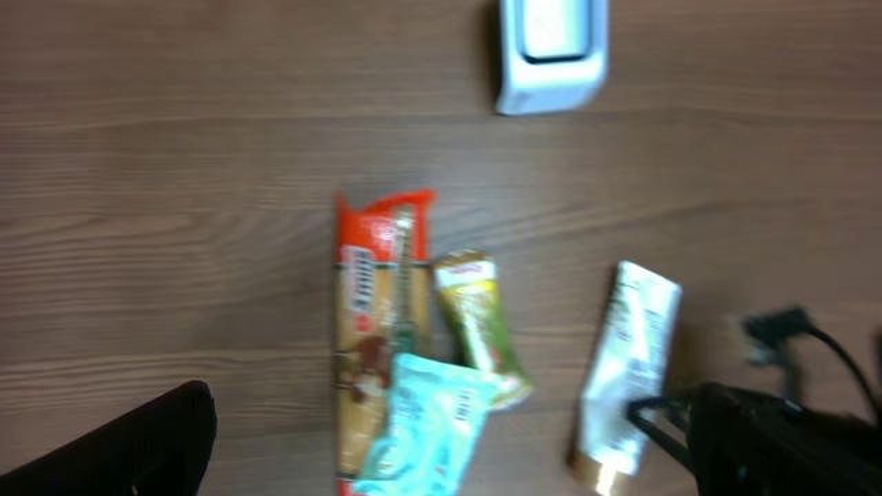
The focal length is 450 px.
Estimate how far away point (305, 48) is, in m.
0.428
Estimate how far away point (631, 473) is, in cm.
44.2
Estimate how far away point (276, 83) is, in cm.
42.2
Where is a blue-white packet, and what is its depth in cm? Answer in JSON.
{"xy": [443, 393], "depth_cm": 35.6}
